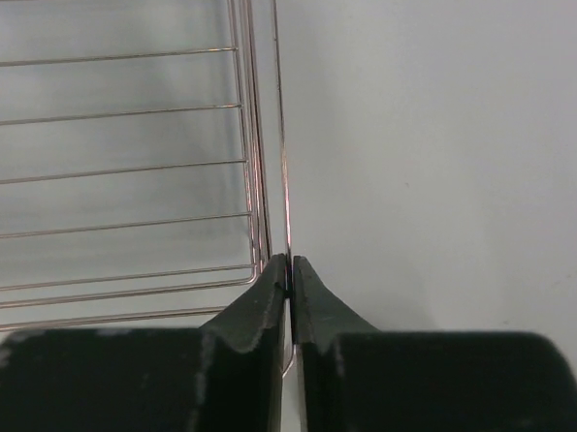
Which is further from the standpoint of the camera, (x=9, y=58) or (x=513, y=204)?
(x=513, y=204)

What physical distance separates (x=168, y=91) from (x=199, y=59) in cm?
2.6

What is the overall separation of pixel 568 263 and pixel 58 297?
34.8 centimetres

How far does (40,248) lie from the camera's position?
23.7 centimetres

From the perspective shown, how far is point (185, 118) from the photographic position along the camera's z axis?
0.229 metres

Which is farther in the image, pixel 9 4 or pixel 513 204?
pixel 513 204

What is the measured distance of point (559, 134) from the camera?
0.246 m

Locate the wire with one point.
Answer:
(284, 181)

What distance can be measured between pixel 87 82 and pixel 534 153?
28.4 cm

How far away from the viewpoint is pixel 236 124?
232 mm

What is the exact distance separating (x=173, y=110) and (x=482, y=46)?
0.195 metres

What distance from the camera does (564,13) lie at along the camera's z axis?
23.3 cm

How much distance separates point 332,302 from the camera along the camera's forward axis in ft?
0.322

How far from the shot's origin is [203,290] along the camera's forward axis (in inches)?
9.80

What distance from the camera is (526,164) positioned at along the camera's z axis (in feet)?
0.813

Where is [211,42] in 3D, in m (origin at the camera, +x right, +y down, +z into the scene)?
(-0.045, -0.103, 0.223)

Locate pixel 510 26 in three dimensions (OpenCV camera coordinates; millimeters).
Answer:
(138, -117, 232)
